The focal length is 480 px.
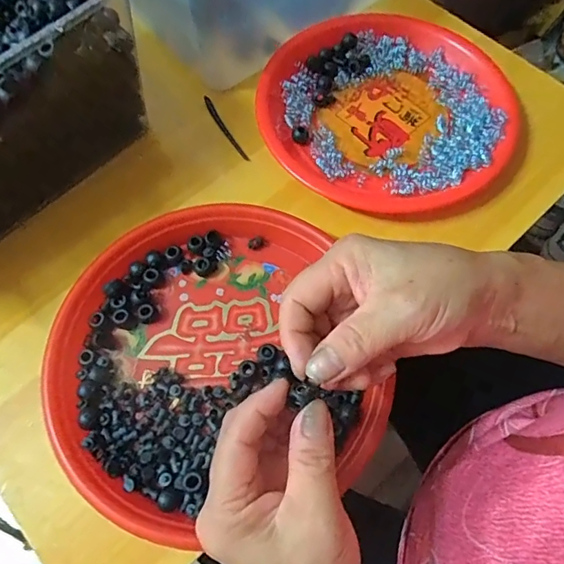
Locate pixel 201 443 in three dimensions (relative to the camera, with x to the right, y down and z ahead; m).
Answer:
(-0.055, 0.110, 0.323)

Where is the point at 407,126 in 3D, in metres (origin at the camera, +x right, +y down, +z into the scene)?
(0.117, -0.145, 0.444)

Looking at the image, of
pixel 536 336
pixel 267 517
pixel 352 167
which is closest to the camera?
pixel 267 517

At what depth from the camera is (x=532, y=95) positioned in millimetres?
462

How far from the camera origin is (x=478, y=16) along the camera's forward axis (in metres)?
1.07

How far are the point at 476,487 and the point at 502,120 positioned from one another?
1.034 ft

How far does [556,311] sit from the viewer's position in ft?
0.87

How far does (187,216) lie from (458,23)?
1.227 feet

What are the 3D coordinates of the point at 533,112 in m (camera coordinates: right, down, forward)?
(0.243, -0.165, 0.460)

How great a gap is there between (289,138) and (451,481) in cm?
30.1

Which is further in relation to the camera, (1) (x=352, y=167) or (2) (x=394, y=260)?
(1) (x=352, y=167)

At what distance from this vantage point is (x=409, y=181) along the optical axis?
41.3cm

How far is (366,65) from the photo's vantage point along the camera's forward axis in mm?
469

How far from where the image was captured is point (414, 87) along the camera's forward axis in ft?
1.53

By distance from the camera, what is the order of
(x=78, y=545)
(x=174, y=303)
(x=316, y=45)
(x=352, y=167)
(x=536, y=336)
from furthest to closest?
(x=316, y=45), (x=352, y=167), (x=174, y=303), (x=78, y=545), (x=536, y=336)

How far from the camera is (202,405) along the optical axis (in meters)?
0.33

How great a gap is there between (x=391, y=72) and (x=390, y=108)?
0.153ft

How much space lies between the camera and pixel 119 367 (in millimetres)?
354

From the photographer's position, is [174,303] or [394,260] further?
[174,303]

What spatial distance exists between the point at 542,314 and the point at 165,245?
26.9 centimetres

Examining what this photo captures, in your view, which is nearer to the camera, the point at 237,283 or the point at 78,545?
the point at 78,545

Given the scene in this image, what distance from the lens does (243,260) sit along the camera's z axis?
0.39m

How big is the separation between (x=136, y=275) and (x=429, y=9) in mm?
439
